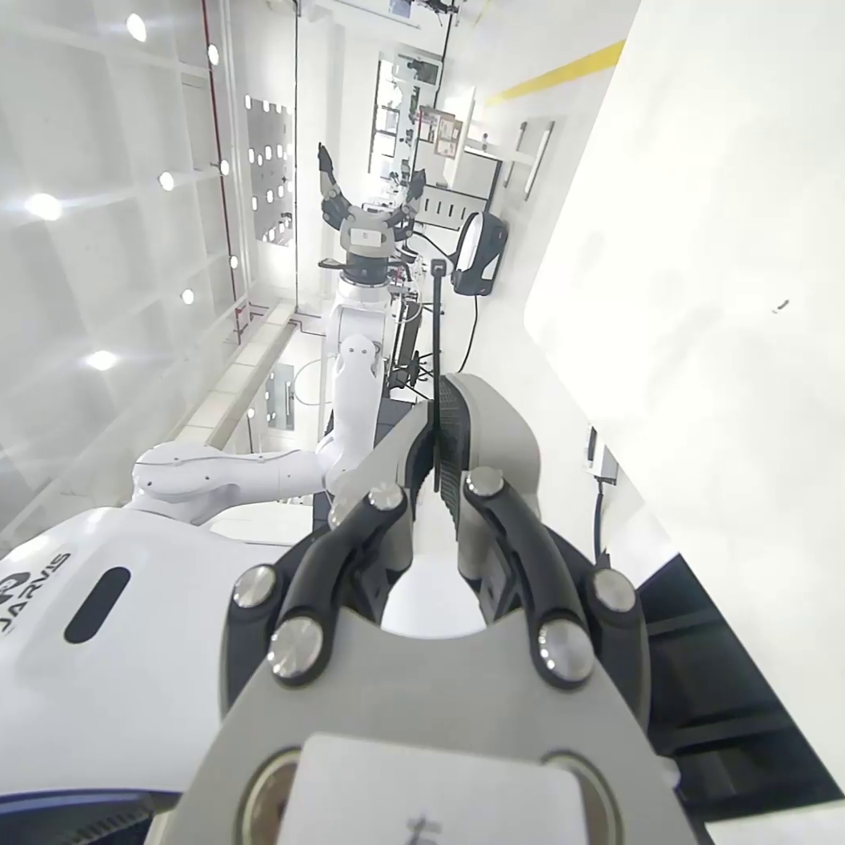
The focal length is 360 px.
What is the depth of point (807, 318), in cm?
25.4
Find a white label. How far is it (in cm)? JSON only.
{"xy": [438, 793], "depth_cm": 4.4}
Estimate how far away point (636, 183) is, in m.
0.456
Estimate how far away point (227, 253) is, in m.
6.732
